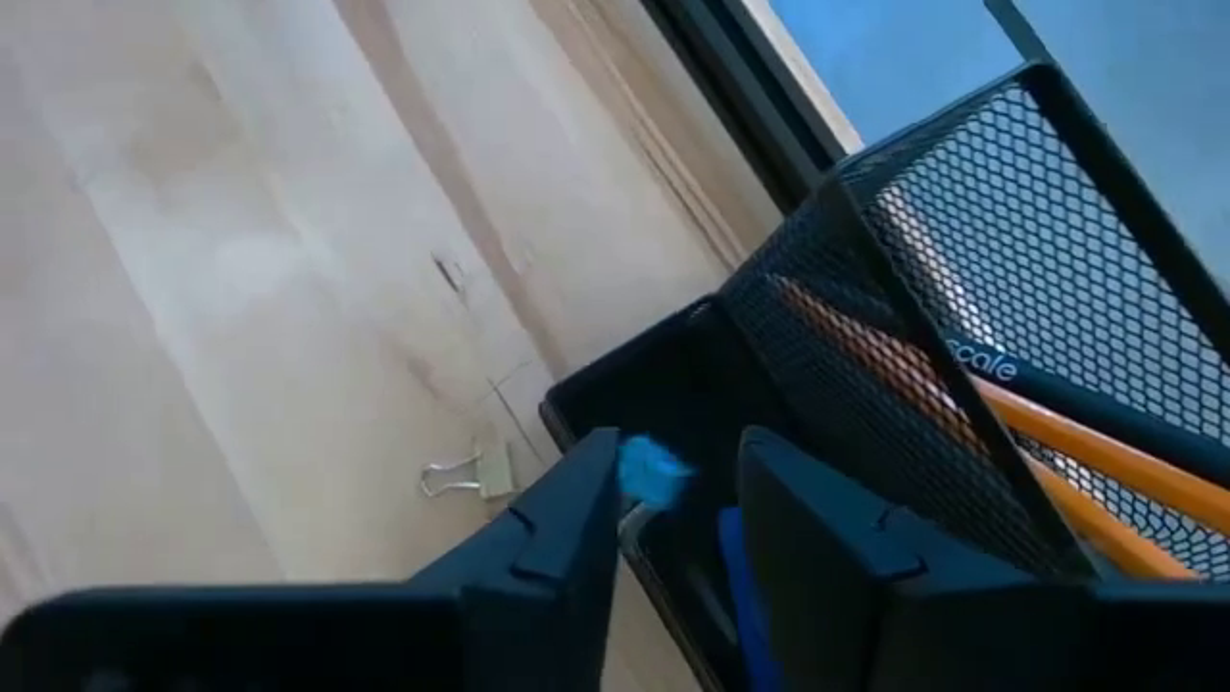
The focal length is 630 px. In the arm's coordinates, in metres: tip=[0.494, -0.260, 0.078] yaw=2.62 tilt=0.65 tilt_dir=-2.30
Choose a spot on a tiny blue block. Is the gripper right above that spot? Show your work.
Tiny blue block: pixel (650, 468)
Spot straight below the gripper: (625, 481)
Error right in the picture ≈ 0.007 m
Error up in the picture ≈ 0.003 m
Picture right, in the arm's axes = (cos(yaw), sin(yaw)) = (cos(2.62), sin(2.62)) = (-0.867, 0.498)
Picture up, in the arm's axes = (-sin(yaw), cos(yaw)) = (-0.498, -0.867)
Move = error right × picture right + error up × picture up = 0.007 × (-0.867, 0.498) + 0.003 × (-0.498, -0.867) = (-0.008, 0.001) m
Goal = tip + move = (0.494, -0.260) + (-0.008, 0.001) = (0.486, -0.259) m
Distance to move = √((-0.008)² + 0.001²) = 0.008 m
Lined up (within 0.02 m)? 0.008 < 0.02, so yes
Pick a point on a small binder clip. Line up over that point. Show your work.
Small binder clip: pixel (469, 473)
Spot straight below the gripper: (625, 481)
Error right in the picture ≈ -0.044 m
Error up in the picture ≈ 0.002 m
Picture right, in the arm's axes = (cos(yaw), sin(yaw)) = (cos(2.62), sin(2.62)) = (-0.867, 0.498)
Picture up, in the arm's axes = (-sin(yaw), cos(yaw)) = (-0.498, -0.867)
Move = error right × picture right + error up × picture up = -0.044 × (-0.867, 0.498) + 0.002 × (-0.498, -0.867) = (0.037, -0.024) m
Goal = tip + move = (0.494, -0.260) + (0.037, -0.024) = (0.531, -0.284) m
Distance to move = √(0.037² + (-0.024)²) = 0.044 m
Lined up before the move (within 0.02 m)? 0.044 ≥ 0.02, so no
